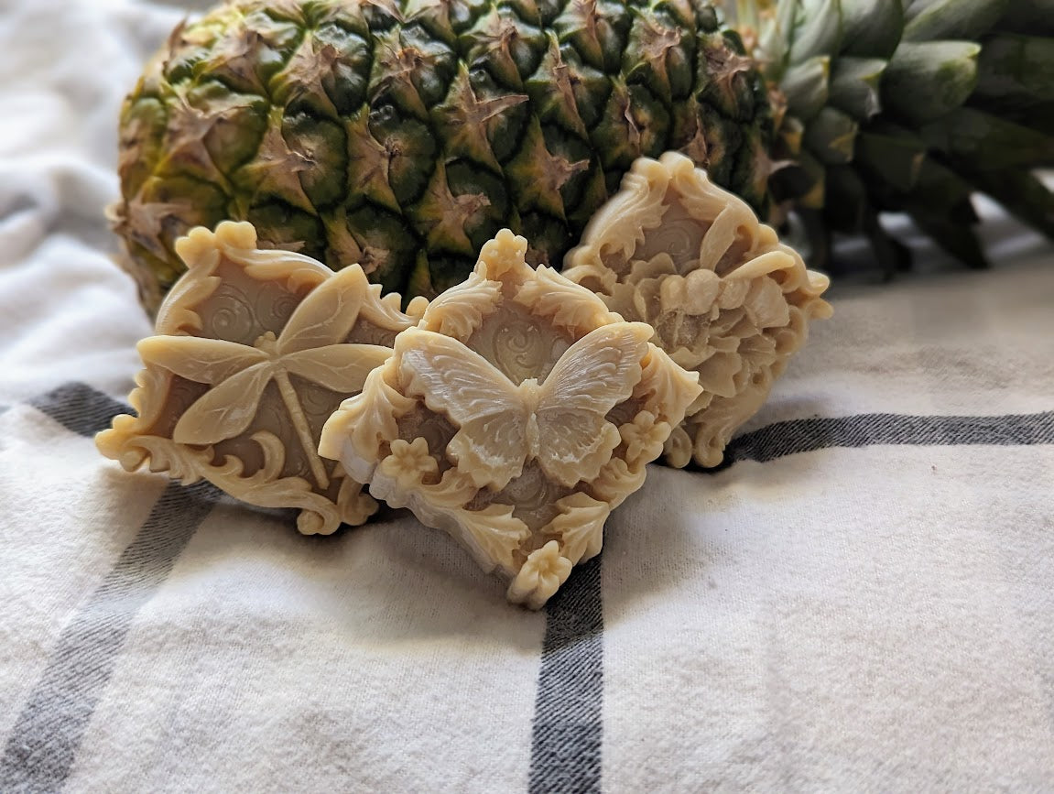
Calculate the distance from the cream colored soap located at 512,419 to the butterfly wing located at 588,401.
0.016 metres

Which object, the butterfly wing located at 588,401 or the spot at 877,415, has more distance to the camera?
the spot at 877,415

Could you check if the spot at 1010,70 is closer to the camera than 0.16 metres?
no

